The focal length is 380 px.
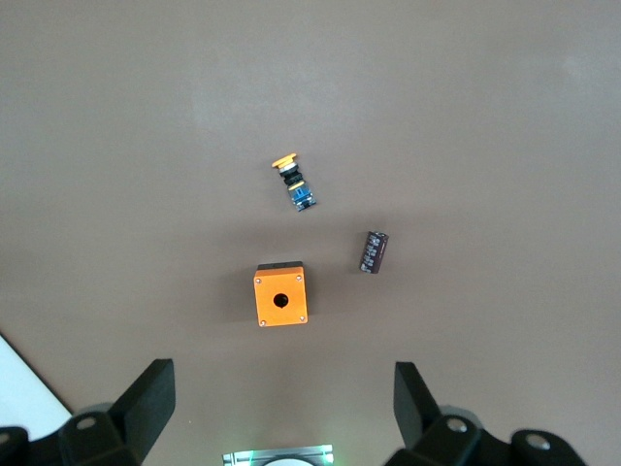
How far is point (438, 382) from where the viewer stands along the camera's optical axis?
0.66 m

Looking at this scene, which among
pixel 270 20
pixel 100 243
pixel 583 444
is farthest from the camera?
pixel 583 444

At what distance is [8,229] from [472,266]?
727 millimetres

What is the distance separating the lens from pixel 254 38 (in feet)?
1.72

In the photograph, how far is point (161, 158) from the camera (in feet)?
1.82

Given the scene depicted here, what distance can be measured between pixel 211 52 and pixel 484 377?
0.69 meters

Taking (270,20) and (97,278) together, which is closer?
(270,20)

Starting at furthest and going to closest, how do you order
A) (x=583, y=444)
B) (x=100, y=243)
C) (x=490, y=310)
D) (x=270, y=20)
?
1. (x=583, y=444)
2. (x=490, y=310)
3. (x=100, y=243)
4. (x=270, y=20)

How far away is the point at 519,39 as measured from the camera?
539mm

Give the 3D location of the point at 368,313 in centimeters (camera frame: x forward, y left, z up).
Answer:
(62.1, -9.1, -13.0)

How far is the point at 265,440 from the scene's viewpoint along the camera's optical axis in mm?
666

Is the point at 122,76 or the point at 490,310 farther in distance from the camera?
the point at 490,310

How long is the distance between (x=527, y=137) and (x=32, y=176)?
0.75m

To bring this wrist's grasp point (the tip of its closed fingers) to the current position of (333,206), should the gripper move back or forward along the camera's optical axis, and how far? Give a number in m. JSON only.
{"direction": "forward", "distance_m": 0.416}

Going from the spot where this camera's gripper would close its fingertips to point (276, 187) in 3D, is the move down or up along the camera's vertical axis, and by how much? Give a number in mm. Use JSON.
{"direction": "up", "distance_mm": 130}

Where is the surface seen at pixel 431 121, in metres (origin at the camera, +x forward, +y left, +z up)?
(0.559, -0.177, 0.168)

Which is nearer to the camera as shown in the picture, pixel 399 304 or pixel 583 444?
pixel 399 304

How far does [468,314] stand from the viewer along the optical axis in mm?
629

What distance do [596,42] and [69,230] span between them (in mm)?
834

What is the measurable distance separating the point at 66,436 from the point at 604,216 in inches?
29.17

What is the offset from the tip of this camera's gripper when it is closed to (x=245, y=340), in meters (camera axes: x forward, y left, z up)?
(0.458, 0.100, -0.116)

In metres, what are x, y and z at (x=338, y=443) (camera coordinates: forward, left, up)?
(0.674, -0.046, -0.377)

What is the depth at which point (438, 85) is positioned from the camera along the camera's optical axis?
0.55 m

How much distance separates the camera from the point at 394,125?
558 mm

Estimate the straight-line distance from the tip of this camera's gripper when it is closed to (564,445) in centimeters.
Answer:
10.2

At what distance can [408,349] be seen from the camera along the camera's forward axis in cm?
63.9

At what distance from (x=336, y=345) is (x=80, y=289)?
0.42 meters
